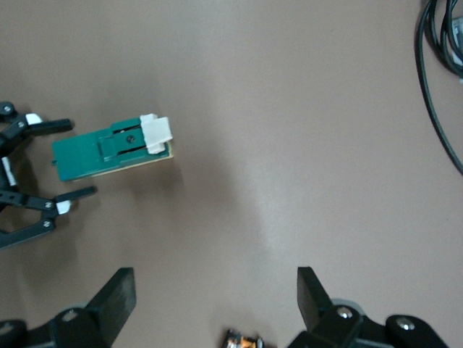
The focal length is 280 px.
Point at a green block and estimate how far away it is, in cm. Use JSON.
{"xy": [116, 148], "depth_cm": 28.3}
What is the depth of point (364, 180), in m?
0.333
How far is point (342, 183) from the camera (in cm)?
33.3
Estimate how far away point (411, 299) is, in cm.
33.4
